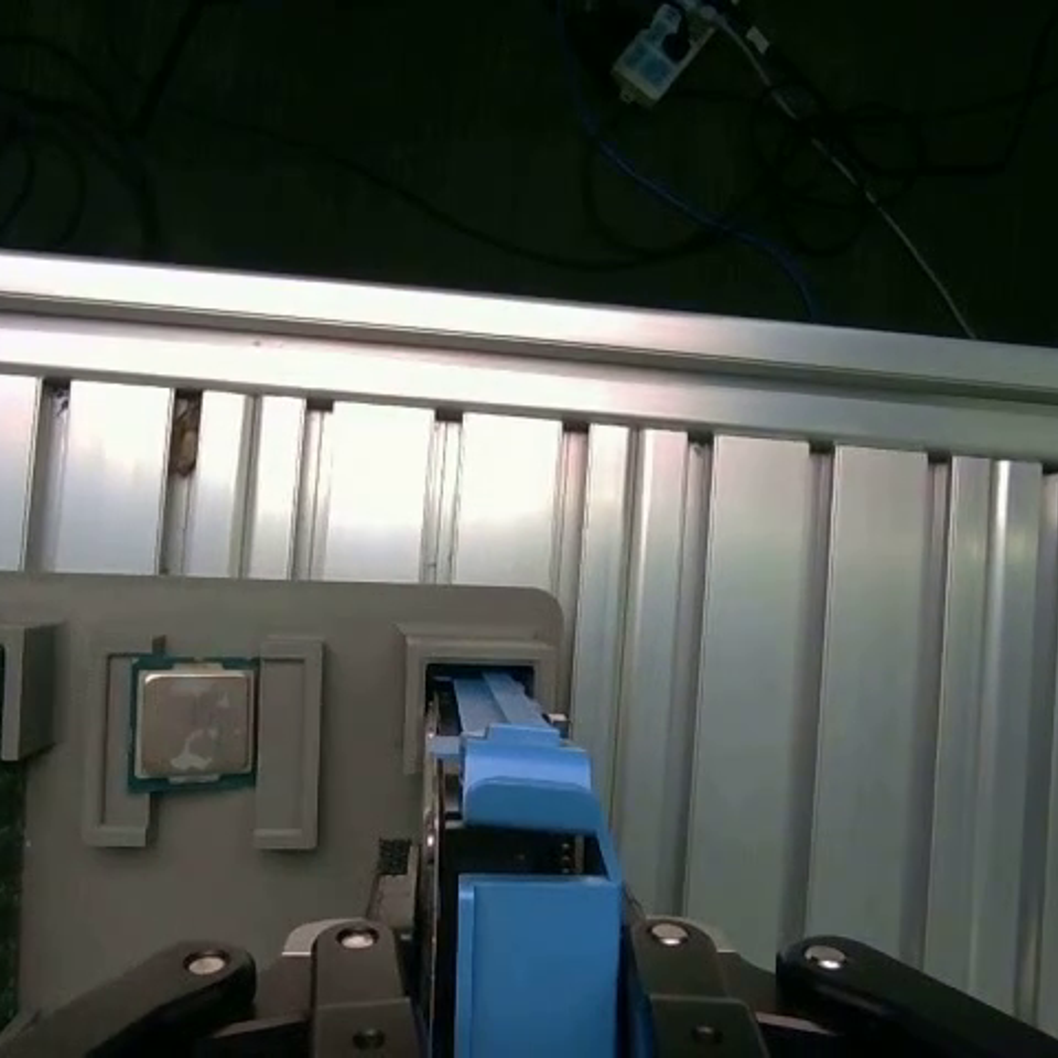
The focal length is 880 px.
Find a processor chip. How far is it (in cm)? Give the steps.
Position in the image: (190, 717)
Endpoints: (191, 660), (191, 785)
Span in the image = 785 − 660 = 125 px
Actual span ≈ 3.5 cm
Depth = focal length × actual span / span in the image = 880 × 3.5 / 125 = 24.6 cm
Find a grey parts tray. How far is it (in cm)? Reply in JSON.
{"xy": [40, 876], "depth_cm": 24.8}
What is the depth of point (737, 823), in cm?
27.0
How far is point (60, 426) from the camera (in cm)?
26.4
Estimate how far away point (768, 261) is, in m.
1.114
